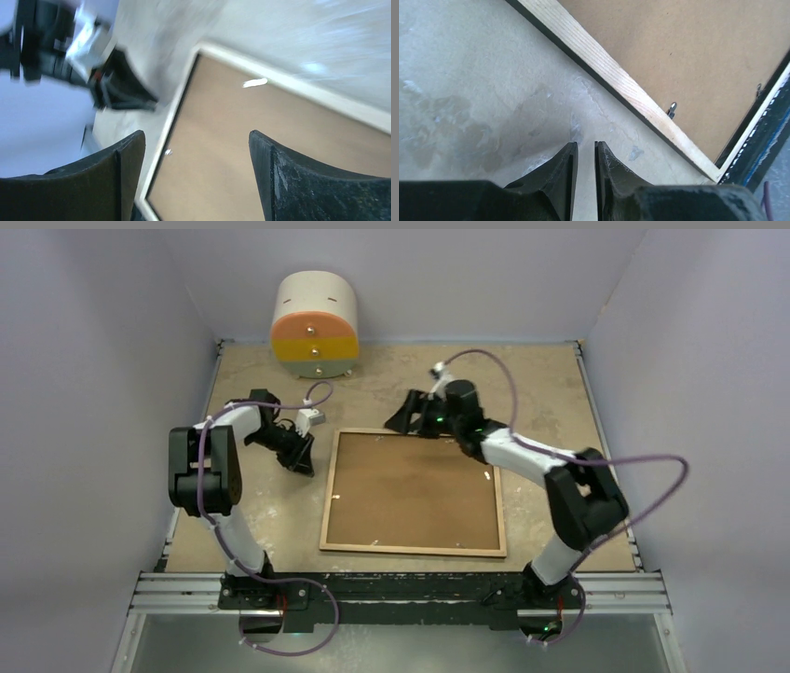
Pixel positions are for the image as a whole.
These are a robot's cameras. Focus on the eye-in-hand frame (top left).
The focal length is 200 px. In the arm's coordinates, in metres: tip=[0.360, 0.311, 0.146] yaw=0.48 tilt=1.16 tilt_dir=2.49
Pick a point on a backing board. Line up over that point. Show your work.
Backing board: at (240, 152)
Going straight down, the gripper lands at: (270, 132)
Gap right in the picture ≈ -0.042 m
Gap up in the picture ≈ -0.026 m
Picture right, in the arm's axes = (cos(yaw), sin(yaw)) = (cos(0.48), sin(0.48)) = (0.887, 0.462)
Picture up, in the arm's axes = (-sin(yaw), cos(yaw)) = (-0.462, 0.887)
Move = gap right × picture right + gap up × picture up = -0.042 × (0.887, 0.462) + (-0.026) × (-0.462, 0.887) = (-0.025, -0.042) m
Goal = tip + move = (0.360, 0.311) + (-0.025, -0.042) = (0.335, 0.269) m
Length of the move = √((-0.025)² + (-0.042)²) = 0.049 m
Lined up already (within 0.02 m)? 0.049 ≥ 0.02, so no
